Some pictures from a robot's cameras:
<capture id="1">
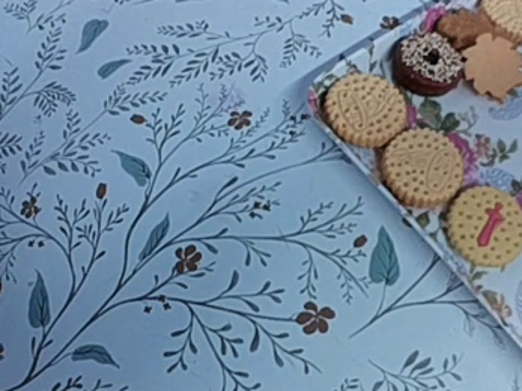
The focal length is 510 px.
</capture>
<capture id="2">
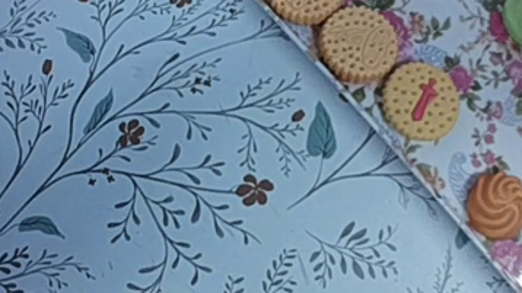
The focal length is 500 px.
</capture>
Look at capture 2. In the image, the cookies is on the right.
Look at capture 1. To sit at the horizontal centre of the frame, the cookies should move left.
